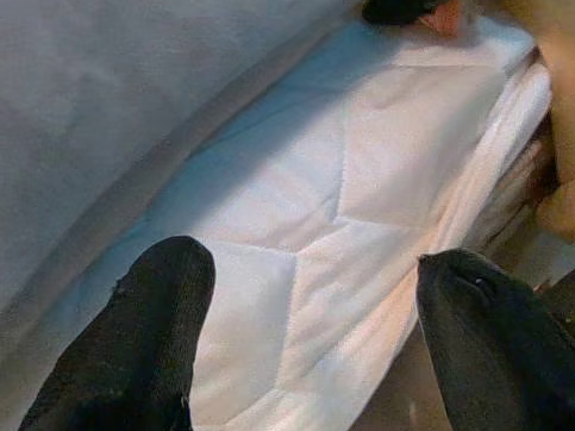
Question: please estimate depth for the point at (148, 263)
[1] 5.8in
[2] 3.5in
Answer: [2] 3.5in

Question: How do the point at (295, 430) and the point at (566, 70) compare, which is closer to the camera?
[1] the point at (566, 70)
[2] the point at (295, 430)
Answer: [2] the point at (295, 430)

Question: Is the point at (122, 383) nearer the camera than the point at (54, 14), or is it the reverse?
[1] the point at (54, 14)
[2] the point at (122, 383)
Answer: [2] the point at (122, 383)

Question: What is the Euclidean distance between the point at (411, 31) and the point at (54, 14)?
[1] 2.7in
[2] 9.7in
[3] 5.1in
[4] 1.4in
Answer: [2] 9.7in

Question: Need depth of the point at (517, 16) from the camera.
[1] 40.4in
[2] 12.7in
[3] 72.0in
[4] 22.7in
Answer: [2] 12.7in

